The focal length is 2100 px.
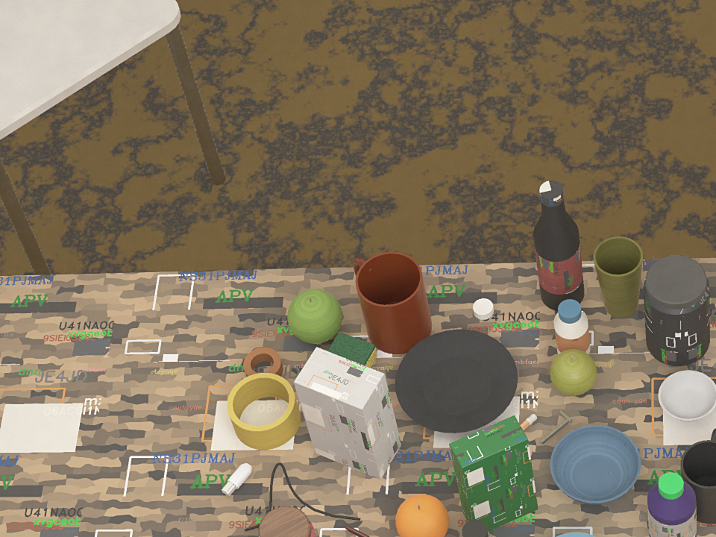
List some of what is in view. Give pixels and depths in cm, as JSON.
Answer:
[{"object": "box", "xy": [348, 412], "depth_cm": 262.9}]

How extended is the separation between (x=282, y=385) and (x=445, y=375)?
0.220 meters

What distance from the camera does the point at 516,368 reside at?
2793 millimetres

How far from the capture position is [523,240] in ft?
12.358

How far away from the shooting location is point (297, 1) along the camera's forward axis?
4.193 meters

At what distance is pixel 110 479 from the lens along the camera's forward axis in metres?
2.801

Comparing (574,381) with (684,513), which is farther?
(574,381)

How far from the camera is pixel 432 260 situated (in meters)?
3.769

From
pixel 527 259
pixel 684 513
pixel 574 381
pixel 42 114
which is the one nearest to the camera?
pixel 684 513

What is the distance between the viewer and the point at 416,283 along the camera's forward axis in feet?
9.334

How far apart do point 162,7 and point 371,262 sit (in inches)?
37.75

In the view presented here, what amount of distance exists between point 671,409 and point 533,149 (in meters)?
1.224

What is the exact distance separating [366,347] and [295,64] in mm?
1365

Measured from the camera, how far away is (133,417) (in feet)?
9.363

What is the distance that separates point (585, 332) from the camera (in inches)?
108.82

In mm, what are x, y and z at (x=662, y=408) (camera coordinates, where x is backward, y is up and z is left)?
(-2720, -181, -395)

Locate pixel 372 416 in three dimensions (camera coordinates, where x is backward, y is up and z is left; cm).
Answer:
(-264.1, -18.6, -1.8)

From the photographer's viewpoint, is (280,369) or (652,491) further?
(280,369)
